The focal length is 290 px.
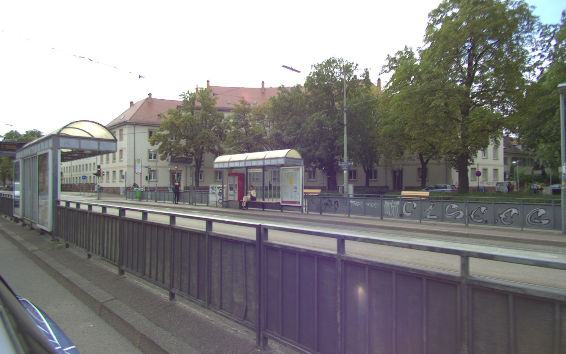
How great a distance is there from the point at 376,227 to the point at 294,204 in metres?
5.27

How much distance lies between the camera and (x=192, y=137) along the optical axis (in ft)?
134

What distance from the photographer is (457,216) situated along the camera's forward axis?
32.3ft

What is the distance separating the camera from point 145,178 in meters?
43.8

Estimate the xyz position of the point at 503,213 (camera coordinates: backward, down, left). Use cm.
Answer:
(-910, 112, -698)

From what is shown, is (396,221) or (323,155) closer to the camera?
(396,221)

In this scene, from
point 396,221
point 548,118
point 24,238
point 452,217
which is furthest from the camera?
point 548,118

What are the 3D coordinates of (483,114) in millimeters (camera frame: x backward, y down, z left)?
(-18458, -3781, -12876)

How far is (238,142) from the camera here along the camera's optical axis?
3378 cm

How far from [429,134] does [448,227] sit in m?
13.2

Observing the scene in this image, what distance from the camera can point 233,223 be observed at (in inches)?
439

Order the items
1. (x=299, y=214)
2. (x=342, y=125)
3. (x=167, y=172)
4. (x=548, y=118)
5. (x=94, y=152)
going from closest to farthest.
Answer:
(x=94, y=152)
(x=299, y=214)
(x=548, y=118)
(x=342, y=125)
(x=167, y=172)

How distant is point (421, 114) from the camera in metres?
19.7

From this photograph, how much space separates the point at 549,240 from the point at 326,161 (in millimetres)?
19990

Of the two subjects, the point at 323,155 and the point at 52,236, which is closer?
the point at 52,236

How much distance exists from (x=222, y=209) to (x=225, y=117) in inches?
1342

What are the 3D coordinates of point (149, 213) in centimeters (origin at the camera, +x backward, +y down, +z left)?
(-1534, 192, 673)

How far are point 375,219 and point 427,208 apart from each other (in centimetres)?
190

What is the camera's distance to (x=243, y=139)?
103ft

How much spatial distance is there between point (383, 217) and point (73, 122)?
10.4 metres

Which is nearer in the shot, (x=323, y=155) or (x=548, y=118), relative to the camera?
(x=548, y=118)

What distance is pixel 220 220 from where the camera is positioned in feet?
40.0

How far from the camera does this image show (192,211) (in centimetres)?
1628
